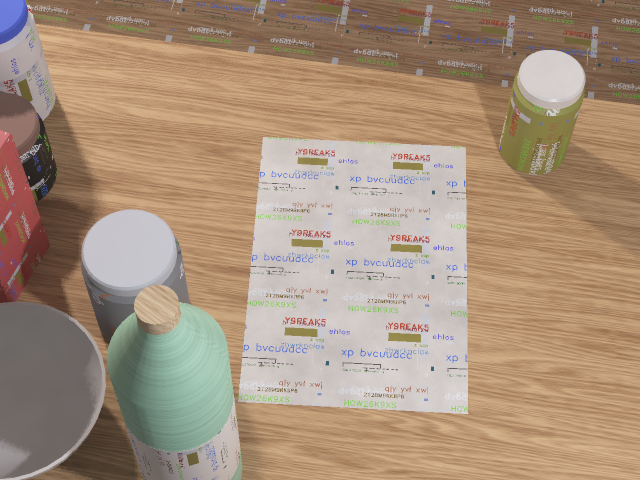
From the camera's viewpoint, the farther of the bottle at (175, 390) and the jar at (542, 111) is the jar.
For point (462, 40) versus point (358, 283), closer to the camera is point (358, 283).
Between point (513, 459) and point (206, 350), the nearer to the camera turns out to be point (206, 350).
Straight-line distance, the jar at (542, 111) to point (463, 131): 134 mm.
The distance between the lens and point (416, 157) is 1268 mm.
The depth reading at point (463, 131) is 1286 mm.
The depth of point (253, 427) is 1115 mm.
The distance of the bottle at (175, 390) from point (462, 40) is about 1535 mm.
